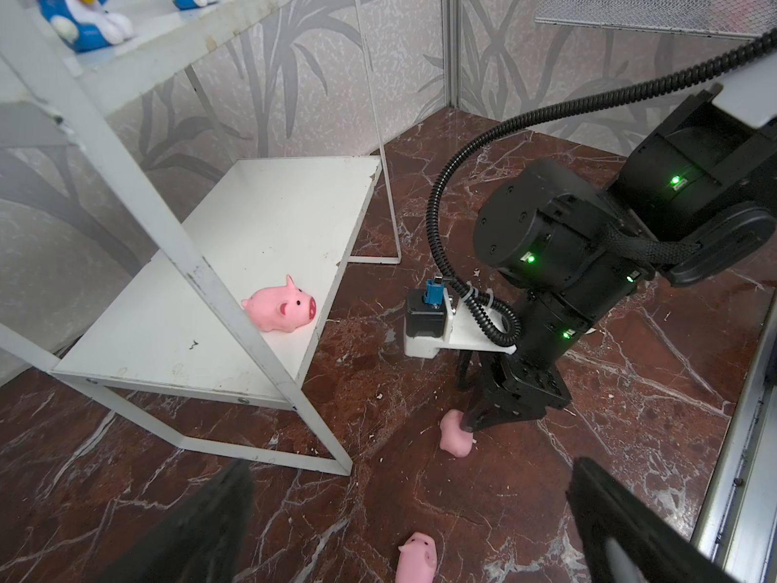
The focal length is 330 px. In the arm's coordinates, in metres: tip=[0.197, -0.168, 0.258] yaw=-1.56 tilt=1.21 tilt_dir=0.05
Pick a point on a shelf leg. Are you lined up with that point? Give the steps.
Shelf leg: pixel (139, 418)
Where the gripper would land if lowered straight down: (441, 565)
Gap right in the picture ≈ -0.287 m
Gap up in the picture ≈ 0.108 m
Picture right, in the arm's axes = (cos(yaw), sin(yaw)) = (cos(-1.56), sin(-1.56)) = (0.011, -1.000)
Picture up, in the arm's axes = (-sin(yaw), cos(yaw)) = (1.000, 0.011)
Move = gap right * picture right + gap up * picture up = -0.287 * (0.011, -1.000) + 0.108 * (1.000, 0.011) = (0.105, 0.288) m
New position = tip + move = (0.197, -0.168) + (0.105, 0.288) = (0.302, 0.120) m
Distance to move = sqrt(0.105^2 + 0.288^2) = 0.307 m
Lined up (within 0.02 m)? 0.307 >= 0.02, so no
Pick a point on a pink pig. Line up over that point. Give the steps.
Pink pig: pixel (281, 308)
Where the gripper would land if lowered straight down: (441, 565)
Gap right in the picture ≈ -0.096 m
Gap up in the picture ≈ 0.122 m
Picture right, in the arm's axes = (cos(yaw), sin(yaw)) = (cos(-1.56), sin(-1.56)) = (0.011, -1.000)
Picture up, in the arm's axes = (-sin(yaw), cos(yaw)) = (1.000, 0.011)
Move = gap right * picture right + gap up * picture up = -0.096 * (0.011, -1.000) + 0.122 * (1.000, 0.011) = (0.121, 0.097) m
New position = tip + move = (0.197, -0.168) + (0.121, 0.097) = (0.318, -0.071) m
Distance to move = sqrt(0.121^2 + 0.097^2) = 0.155 m
Lined up to begin with (within 0.02 m)? 0.155 >= 0.02, so no
